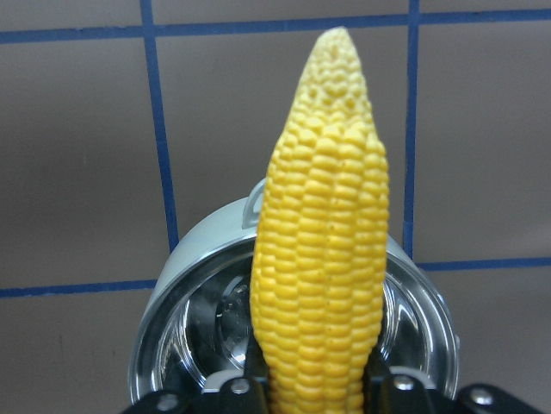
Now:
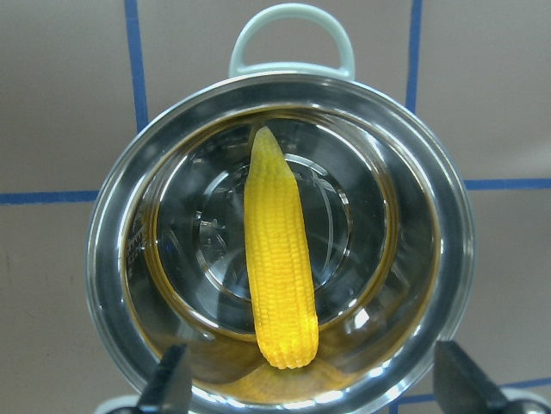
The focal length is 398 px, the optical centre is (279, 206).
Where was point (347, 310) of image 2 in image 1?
hidden
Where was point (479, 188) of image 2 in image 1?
[475, 267]
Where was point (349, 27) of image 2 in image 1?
hidden
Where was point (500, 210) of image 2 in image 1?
[497, 286]
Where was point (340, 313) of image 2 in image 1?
hidden
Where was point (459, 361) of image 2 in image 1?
on the gripper
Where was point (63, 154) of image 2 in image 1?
[105, 253]
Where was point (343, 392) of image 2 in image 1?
out of view
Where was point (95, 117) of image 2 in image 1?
[130, 222]
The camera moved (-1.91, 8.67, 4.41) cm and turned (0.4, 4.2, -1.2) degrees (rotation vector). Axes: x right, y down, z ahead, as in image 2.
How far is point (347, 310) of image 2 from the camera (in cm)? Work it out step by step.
In image 1: hidden, so can't triangulate
Estimated depth ≈ 33.3 cm
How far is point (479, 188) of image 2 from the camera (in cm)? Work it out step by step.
In image 1: (475, 267)
Lens distortion: small
Corrected for the turn = (475, 267) rotated by (-0.4, -4.2, 1.2) degrees = (439, 272)
Disparity in y = 272 - 188 = 84 px
Pixels from centre = 272 - 206 = 66 px
Depth = (focal length × move down - pixels from centre × move ahead) / disparity = (398 × 8.67 - 66 × 4.41) / 84 = (3450.66 - 291.06) / 84 = 3159.6 / 84 = 37.6 cm
